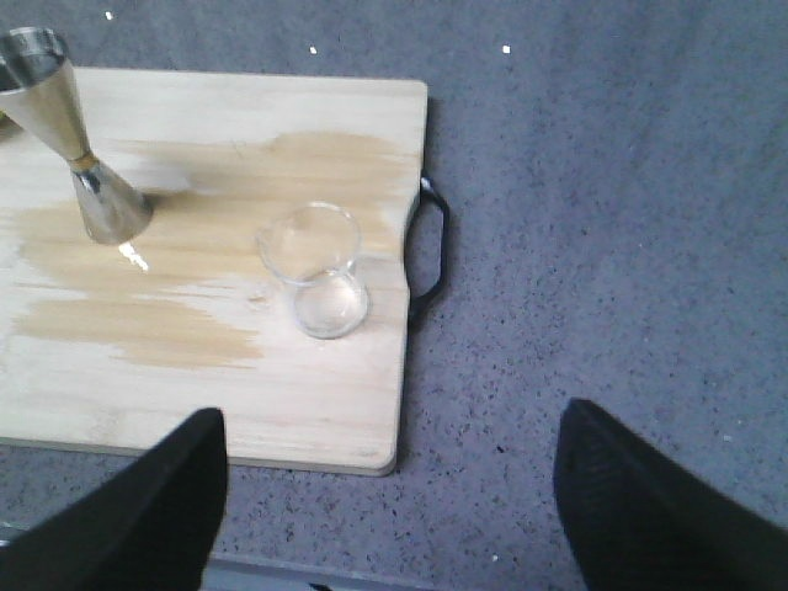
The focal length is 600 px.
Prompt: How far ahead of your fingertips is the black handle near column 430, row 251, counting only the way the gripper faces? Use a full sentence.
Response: Only counting the approach direction, the black handle near column 430, row 251 is forward of the fingertip plane by 258 millimeters.

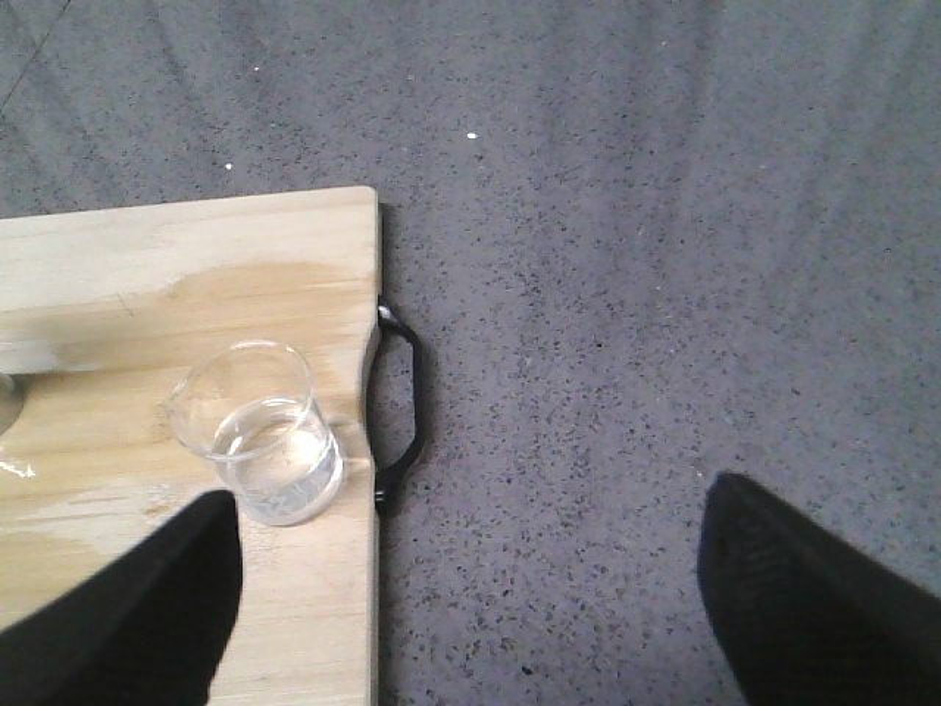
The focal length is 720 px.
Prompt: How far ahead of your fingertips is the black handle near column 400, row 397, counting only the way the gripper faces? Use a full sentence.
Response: Only counting the approach direction, the black handle near column 400, row 397 is forward of the fingertip plane by 204 millimeters.

